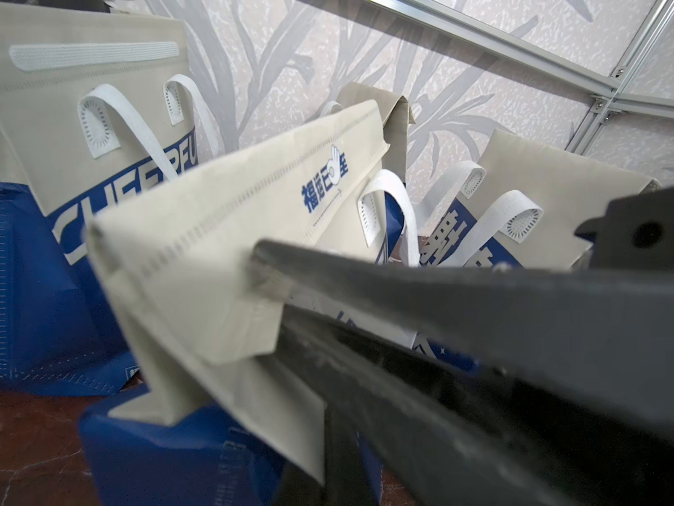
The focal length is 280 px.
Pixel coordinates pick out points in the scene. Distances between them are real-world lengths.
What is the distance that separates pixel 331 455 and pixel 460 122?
70.3 cm

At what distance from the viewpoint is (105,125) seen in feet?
0.572

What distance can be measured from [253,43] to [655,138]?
82.9 centimetres

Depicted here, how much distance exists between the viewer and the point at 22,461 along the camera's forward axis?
0.194m

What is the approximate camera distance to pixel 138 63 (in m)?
0.197

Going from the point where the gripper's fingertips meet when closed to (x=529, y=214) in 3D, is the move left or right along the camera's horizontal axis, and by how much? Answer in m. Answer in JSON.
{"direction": "right", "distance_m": 0.163}

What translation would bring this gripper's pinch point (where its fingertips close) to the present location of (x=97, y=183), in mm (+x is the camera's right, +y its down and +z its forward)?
(-147, -91, 76)

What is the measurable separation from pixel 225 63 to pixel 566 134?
81.2 cm

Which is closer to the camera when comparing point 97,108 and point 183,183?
point 183,183

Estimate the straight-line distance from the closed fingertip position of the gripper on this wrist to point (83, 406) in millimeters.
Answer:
259

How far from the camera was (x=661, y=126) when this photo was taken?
2.022 feet

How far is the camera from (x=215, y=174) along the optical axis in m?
0.068

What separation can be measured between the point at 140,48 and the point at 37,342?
0.678ft

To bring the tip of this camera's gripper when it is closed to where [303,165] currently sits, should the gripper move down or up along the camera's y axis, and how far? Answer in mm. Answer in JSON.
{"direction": "up", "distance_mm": 79}

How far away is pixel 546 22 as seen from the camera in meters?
0.574

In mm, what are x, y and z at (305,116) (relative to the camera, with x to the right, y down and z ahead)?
(-61, -241, 531)

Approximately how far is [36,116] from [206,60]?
1.271 feet

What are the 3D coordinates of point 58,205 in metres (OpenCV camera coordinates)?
(-0.151, -0.024, 0.147)

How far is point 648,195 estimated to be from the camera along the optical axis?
8.3 cm

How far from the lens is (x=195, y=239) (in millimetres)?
60

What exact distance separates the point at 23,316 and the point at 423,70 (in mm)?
646

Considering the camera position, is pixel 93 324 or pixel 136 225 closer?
pixel 136 225

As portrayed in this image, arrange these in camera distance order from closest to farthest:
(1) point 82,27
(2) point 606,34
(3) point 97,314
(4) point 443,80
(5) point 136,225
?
(5) point 136,225 < (1) point 82,27 < (3) point 97,314 < (4) point 443,80 < (2) point 606,34

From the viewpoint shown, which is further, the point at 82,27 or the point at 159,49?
the point at 159,49

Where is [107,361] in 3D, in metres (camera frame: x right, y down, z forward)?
(-0.195, 0.086, 0.232)

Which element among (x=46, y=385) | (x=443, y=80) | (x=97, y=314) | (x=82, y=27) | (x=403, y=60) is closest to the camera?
(x=82, y=27)

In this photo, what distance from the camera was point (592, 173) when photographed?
215 mm
